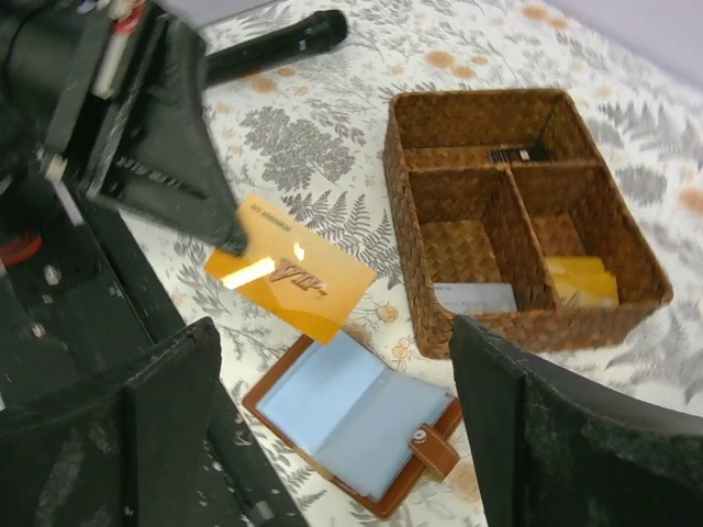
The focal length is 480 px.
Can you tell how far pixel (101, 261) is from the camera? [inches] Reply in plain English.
Depth: 17.6 in.
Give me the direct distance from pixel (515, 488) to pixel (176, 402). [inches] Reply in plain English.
roughly 3.0 in
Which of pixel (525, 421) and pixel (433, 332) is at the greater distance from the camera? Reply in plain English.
It's pixel (433, 332).
